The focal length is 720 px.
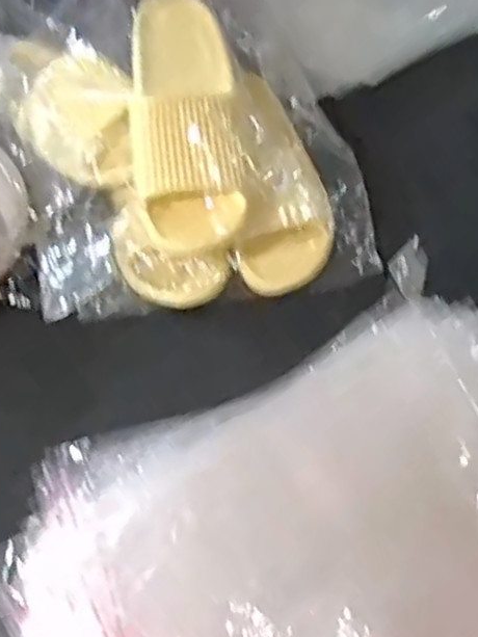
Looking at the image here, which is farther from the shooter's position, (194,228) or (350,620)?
(194,228)

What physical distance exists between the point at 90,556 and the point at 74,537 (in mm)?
18

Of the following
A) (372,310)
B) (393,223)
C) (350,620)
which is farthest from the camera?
(393,223)

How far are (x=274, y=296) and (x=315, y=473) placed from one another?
0.21 m

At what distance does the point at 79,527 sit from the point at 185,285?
245mm

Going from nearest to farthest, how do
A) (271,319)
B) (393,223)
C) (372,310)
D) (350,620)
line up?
(350,620) < (372,310) < (271,319) < (393,223)

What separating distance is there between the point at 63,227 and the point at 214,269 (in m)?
0.14

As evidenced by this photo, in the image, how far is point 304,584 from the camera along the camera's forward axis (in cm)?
49.9

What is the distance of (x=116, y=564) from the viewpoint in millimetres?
515

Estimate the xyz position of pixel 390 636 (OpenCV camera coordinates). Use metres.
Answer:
(0.106, 0.223, 0.478)

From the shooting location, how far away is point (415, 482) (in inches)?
20.59

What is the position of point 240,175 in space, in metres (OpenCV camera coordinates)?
(0.004, -0.120, 0.631)

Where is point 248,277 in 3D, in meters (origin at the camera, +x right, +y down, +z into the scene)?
(0.012, -0.036, 0.688)

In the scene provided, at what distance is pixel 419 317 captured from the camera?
0.57 m

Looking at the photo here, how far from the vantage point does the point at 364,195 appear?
708 mm

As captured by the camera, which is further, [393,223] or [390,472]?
[393,223]

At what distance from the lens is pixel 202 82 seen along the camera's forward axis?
0.68 metres

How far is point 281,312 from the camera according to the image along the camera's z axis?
2.286ft

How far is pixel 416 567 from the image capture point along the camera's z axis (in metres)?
0.50

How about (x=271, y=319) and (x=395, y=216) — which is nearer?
(x=271, y=319)

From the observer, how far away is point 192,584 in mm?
508

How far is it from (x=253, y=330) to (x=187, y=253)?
0.11m

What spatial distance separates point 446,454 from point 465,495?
0.109 ft
